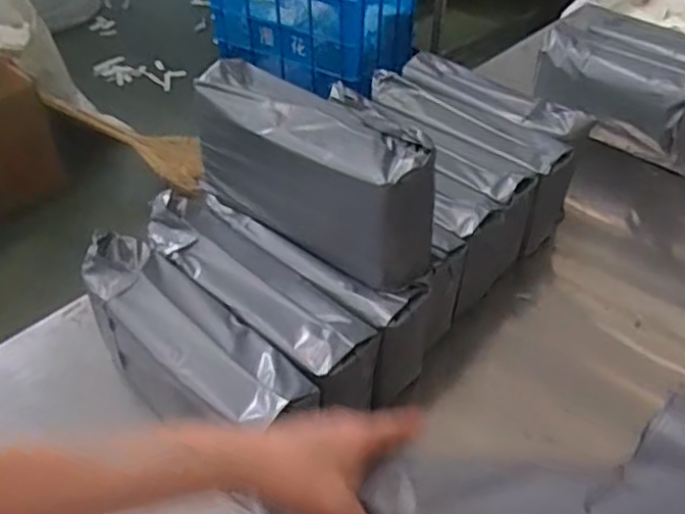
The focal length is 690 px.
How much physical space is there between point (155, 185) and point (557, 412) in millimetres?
1611

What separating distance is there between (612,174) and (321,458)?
987mm

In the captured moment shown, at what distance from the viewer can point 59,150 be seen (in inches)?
79.50

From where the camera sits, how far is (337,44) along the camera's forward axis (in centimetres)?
231.2

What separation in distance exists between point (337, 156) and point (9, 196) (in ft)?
5.270

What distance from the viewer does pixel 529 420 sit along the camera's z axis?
878 mm

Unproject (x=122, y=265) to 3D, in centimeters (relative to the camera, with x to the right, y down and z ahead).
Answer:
(-24.9, 1.0, 78.7)

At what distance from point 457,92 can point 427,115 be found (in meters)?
0.076

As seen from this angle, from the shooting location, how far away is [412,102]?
1.034 meters

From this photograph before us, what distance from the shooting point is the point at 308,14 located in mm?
2293

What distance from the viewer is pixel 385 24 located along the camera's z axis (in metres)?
2.311

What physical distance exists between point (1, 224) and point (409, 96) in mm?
1499

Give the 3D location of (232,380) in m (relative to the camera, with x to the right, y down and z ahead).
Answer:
(-0.111, 0.125, 0.700)

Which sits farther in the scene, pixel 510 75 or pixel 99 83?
pixel 99 83

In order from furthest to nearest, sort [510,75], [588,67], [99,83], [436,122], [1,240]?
[99,83], [1,240], [510,75], [588,67], [436,122]

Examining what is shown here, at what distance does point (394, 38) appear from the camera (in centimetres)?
238.4

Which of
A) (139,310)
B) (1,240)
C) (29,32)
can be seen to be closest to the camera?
(139,310)

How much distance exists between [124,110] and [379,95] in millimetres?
1704

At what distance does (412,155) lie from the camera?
0.689 metres

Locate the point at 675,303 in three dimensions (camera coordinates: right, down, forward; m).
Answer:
(0.480, 0.067, 0.985)

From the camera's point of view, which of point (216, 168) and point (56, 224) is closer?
point (216, 168)

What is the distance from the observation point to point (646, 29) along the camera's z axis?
1.184 m

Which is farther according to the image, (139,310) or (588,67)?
(588,67)
